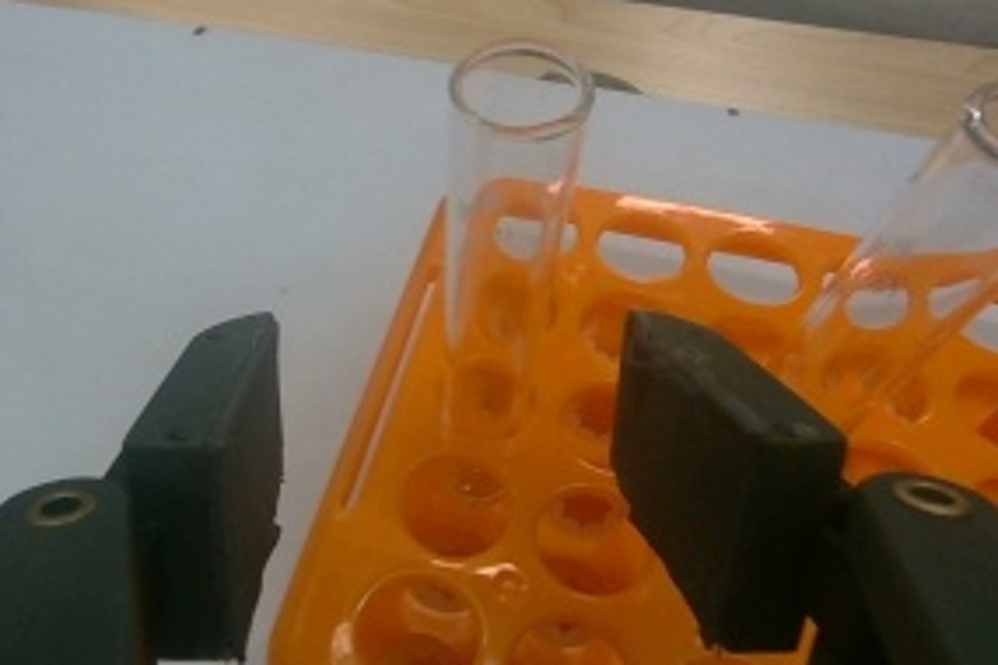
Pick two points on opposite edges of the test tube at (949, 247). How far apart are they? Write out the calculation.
True size ≈ 1.5 cm
Opposite edges: (901, 195), (994, 295)
Size in pixels = sqrt((994 - 901)^2 + (295 - 195)^2) = 137 px
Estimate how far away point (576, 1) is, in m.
0.34
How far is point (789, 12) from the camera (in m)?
1.55
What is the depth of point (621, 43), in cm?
32.2
